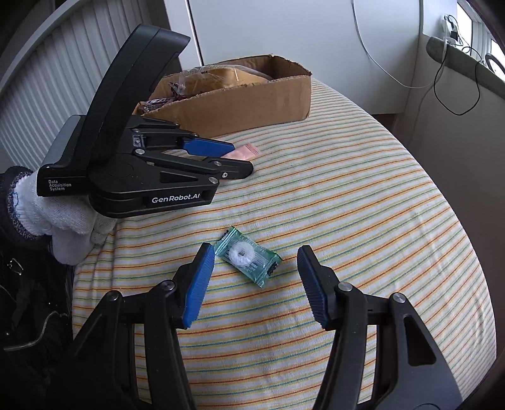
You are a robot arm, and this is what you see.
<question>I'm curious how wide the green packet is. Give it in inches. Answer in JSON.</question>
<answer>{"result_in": 0.9}</answer>
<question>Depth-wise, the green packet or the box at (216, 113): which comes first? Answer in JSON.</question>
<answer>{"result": "green packet"}</answer>
